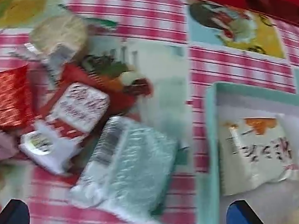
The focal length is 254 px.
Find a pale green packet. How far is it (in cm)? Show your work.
Location: (127, 171)
Edge pixels: (115, 215), (145, 125)
Size in pixels = sqrt((145 - 115)**2 + (215 - 125)**2) = 95 px
Real size ~ 6.3 cm
Depth = focal length * real size / size in pixels = 254 * 6.3 / 95 = 16.8 cm
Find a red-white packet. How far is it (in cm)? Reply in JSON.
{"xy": [66, 126], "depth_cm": 17.0}
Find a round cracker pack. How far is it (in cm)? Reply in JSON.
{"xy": [59, 35], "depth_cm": 19.8}
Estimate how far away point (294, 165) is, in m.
0.176
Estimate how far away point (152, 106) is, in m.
0.208
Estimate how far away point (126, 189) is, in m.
0.154
